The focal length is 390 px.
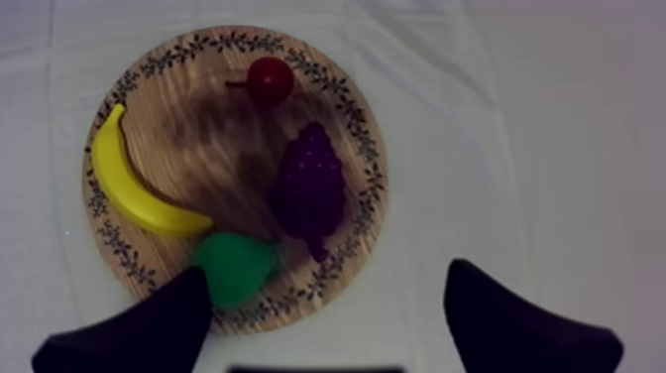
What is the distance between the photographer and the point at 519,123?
41.4 centimetres

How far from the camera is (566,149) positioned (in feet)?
1.373

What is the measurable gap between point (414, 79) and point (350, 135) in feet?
0.330

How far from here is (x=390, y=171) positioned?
365mm

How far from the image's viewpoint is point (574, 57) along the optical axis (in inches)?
16.07

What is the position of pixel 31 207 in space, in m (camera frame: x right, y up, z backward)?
(-0.286, -0.018, -0.268)

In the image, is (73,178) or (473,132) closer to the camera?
(73,178)

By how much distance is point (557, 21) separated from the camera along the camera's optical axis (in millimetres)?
413

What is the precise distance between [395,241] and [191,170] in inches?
7.89

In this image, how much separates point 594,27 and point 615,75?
7.3 cm

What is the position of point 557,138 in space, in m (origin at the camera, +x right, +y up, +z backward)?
(0.263, 0.061, -0.421)

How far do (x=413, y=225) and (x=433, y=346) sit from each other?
0.132 meters

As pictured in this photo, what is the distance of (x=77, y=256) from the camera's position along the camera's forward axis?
27.9 centimetres

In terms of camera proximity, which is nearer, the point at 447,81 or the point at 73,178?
the point at 73,178

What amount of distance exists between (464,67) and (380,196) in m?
0.182

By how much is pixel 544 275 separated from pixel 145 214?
42.7 centimetres

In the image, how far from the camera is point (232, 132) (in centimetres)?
31.4

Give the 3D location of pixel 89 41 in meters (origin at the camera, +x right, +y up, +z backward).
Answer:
(-0.248, 0.143, -0.297)

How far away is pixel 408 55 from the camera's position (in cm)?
38.7

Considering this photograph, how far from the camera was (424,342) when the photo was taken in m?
0.373

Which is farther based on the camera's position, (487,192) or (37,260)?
(487,192)
